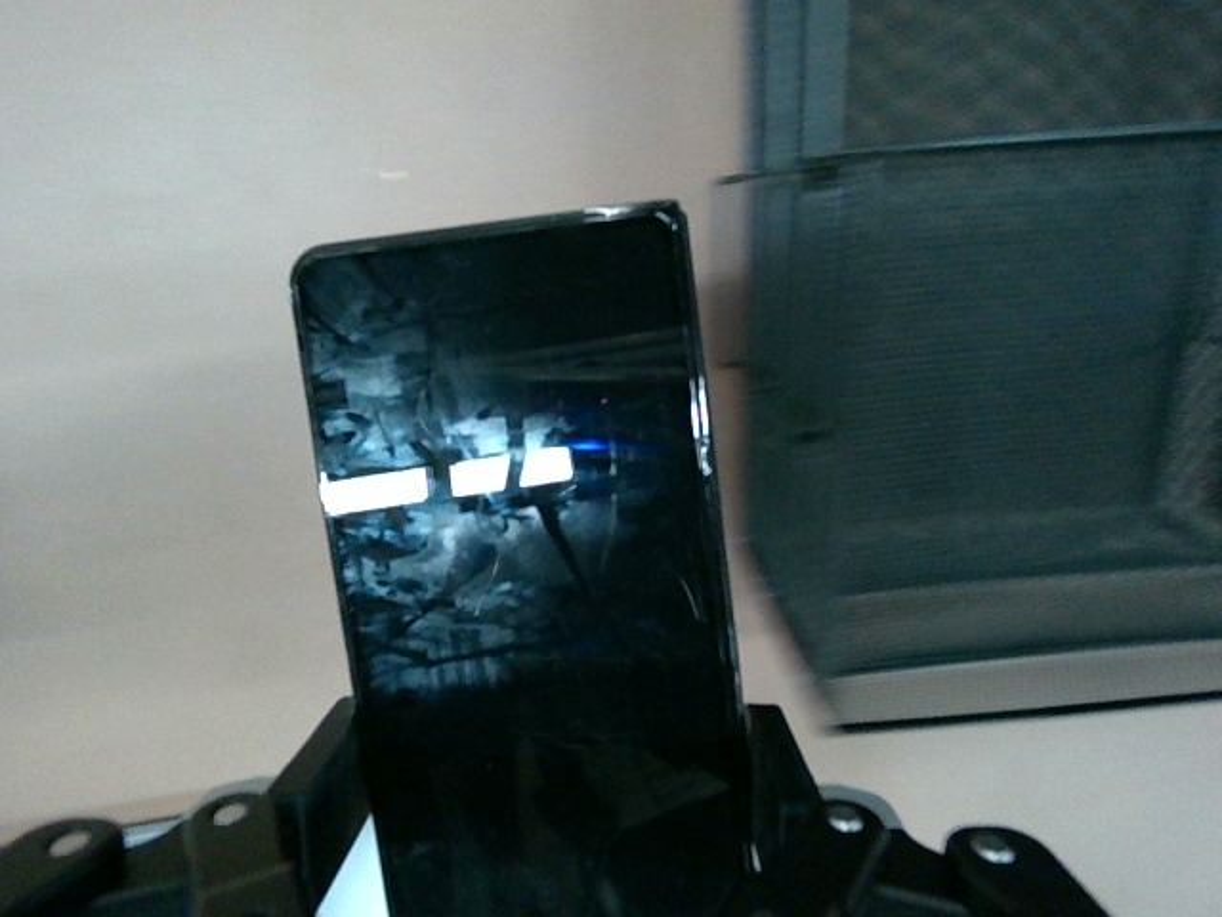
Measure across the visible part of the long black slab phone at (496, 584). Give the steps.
True span ≈ 7.3 cm
Edges: (338, 605), (725, 554)
Span in pixels = √((725 - 338)² + (605 - 554)²) = 390 px
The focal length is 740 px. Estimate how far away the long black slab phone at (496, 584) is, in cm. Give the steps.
Distance = focal length · true span / span in pixels = 740 · 7.3 / 390 = 13.9 cm
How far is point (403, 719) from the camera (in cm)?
14.0
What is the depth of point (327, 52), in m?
0.321
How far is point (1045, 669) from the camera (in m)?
0.288
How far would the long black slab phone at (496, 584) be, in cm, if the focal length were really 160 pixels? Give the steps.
Distance = focal length · true span / span in pixels = 160 · 7.3 / 390 = 3.0 cm
